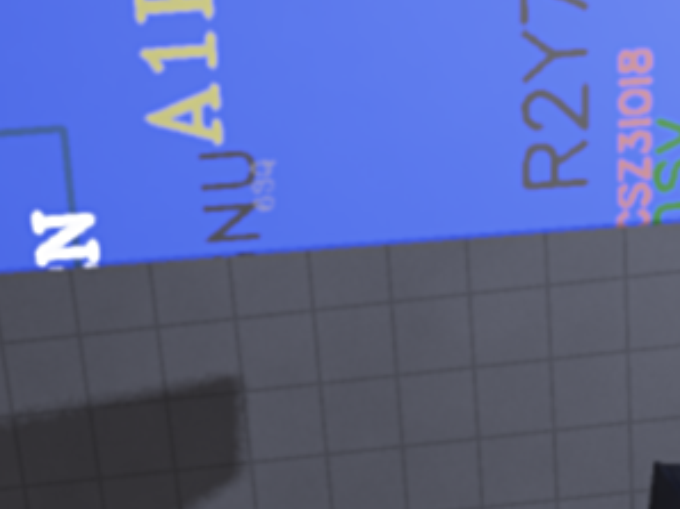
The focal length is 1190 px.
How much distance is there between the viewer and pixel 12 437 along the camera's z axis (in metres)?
0.201

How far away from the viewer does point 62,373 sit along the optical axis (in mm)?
199

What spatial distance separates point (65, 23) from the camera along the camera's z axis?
0.491 ft

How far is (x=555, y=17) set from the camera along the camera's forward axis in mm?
156

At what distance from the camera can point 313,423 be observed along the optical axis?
20.6cm

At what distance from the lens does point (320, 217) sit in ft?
0.526

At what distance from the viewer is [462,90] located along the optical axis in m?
0.158

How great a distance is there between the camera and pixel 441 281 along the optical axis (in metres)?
0.201

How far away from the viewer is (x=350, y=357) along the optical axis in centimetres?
20.3

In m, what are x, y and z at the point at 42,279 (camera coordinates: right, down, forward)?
(-0.049, 0.004, 0.194)
